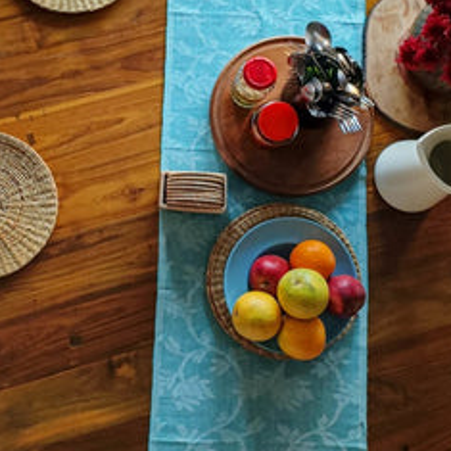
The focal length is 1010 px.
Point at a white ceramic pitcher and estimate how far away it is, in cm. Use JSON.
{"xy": [438, 167], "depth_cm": 160.7}
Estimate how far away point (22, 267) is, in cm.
161.6
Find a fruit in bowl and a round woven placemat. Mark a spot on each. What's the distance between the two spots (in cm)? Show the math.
Fruit in bowl: at (304, 292), depth: about 149.8 cm
Round woven placemat: at (225, 254), depth: about 163.6 cm
Difference in the image plane: about 12.9 cm
Depth difference = 163.6 - 149.8 = 13.8 cm
Total distance = sqrt(difference in the image plane^2 + depth difference^2) = sqrt(12.9^2 + 13.8^2) = 18.9 cm
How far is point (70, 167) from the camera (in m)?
1.669
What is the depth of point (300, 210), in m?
1.662
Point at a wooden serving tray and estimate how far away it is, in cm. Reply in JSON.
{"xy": [296, 158], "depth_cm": 168.5}
